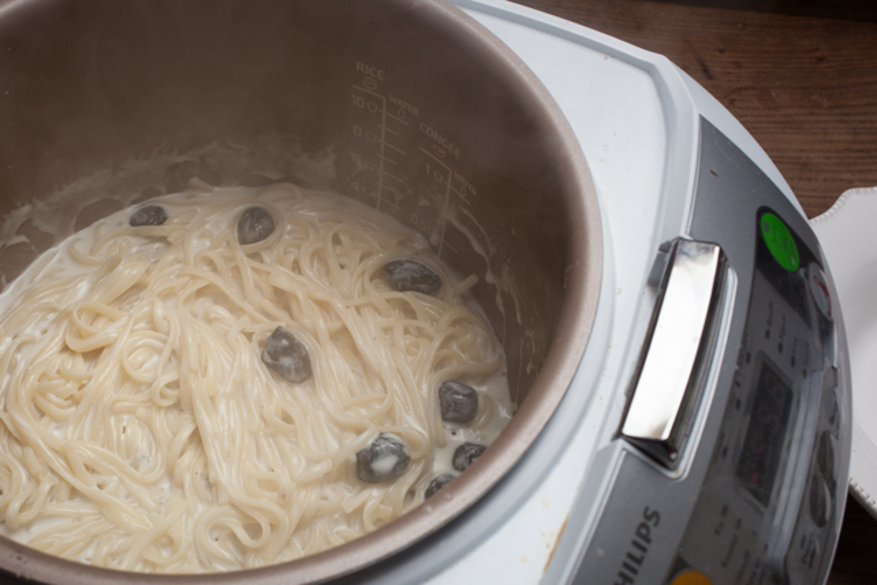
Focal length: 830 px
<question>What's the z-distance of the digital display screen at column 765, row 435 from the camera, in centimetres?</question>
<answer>24.2 centimetres.</answer>
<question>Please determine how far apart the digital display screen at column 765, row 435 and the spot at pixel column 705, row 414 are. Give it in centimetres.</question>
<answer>2.3 centimetres.</answer>
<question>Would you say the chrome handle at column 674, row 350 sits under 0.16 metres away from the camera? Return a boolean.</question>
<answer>False</answer>
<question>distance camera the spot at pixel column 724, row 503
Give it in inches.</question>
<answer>9.2 inches.</answer>
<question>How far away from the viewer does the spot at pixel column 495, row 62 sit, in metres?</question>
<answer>0.290 metres.</answer>
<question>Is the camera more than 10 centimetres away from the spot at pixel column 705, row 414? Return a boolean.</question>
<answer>True</answer>
